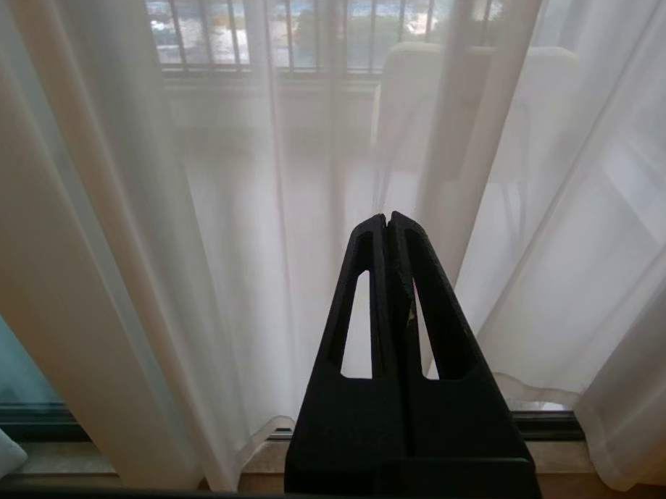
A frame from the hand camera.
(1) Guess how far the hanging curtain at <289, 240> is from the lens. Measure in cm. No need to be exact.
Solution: Estimated at 69cm.
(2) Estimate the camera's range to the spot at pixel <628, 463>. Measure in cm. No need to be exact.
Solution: It's 87cm away.
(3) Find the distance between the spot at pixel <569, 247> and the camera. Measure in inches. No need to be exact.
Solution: I'd say 27in.
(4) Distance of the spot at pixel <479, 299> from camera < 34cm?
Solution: No
